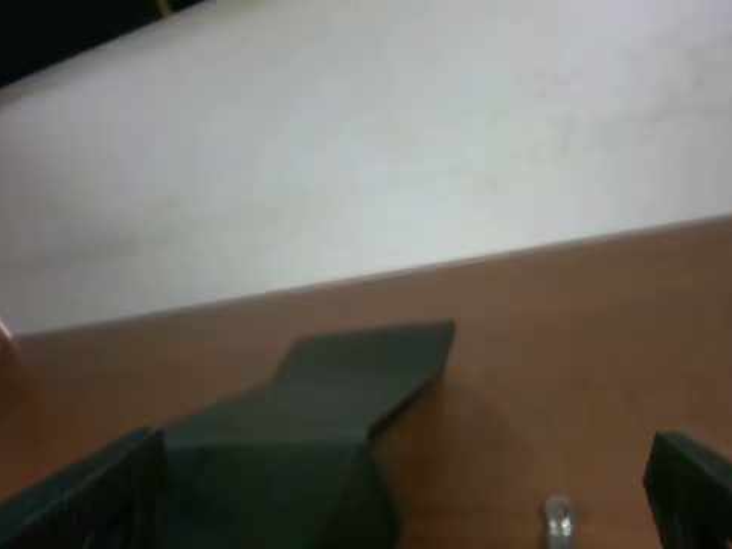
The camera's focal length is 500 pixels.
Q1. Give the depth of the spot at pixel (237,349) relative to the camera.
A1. Estimated at 64 cm.

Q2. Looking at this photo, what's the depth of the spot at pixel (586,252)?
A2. Roughly 57 cm from the viewpoint.

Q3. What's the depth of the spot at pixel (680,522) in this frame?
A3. The spot at pixel (680,522) sits about 8 cm away.

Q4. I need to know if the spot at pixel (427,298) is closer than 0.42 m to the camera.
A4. no

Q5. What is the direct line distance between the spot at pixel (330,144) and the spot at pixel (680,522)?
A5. About 61 cm.

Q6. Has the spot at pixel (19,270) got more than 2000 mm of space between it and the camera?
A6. no

